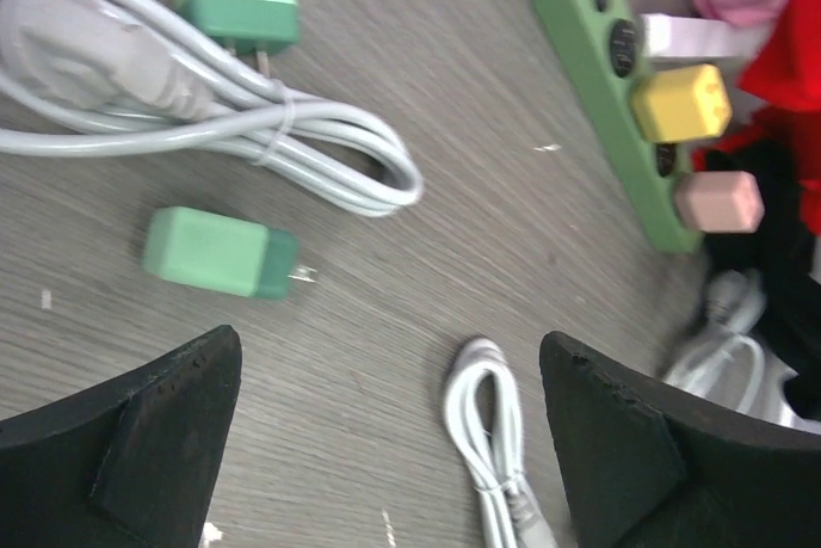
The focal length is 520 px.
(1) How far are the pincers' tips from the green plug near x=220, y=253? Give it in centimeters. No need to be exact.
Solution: It's 7 centimeters.
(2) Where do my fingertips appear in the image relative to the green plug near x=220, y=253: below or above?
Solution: In the image, the fingertips are below the green plug near x=220, y=253.
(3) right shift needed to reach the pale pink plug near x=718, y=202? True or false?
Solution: True.
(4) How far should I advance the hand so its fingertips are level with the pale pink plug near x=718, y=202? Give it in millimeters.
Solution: Close to 190 millimeters.
